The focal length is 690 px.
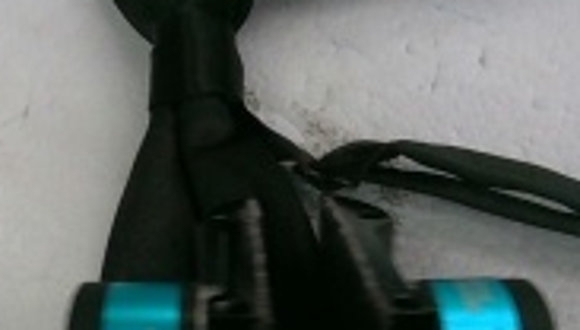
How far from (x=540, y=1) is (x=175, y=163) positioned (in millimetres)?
85

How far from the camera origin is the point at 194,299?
0.081 metres

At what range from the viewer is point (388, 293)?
2.94 inches

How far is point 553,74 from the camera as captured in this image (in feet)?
0.452

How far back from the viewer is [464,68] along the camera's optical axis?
138mm

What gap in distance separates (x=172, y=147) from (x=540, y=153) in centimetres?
6.9

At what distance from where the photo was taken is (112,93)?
13.4 cm

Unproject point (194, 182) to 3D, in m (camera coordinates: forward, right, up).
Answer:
(0.097, -0.014, -0.003)

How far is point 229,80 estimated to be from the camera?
0.346 feet

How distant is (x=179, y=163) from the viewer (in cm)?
10.0

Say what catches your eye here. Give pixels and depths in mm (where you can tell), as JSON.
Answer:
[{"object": "strap", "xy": [559, 195], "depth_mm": 117}, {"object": "bow tie", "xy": [188, 11]}]

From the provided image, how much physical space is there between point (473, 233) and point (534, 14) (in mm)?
48

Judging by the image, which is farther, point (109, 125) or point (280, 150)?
point (109, 125)

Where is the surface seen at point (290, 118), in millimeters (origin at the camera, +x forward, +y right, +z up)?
(133, 0, 8)

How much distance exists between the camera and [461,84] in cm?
13.7

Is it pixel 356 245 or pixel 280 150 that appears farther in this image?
pixel 280 150

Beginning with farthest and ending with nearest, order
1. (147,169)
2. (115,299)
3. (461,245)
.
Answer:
(461,245) → (147,169) → (115,299)

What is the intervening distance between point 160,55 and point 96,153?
0.099 ft
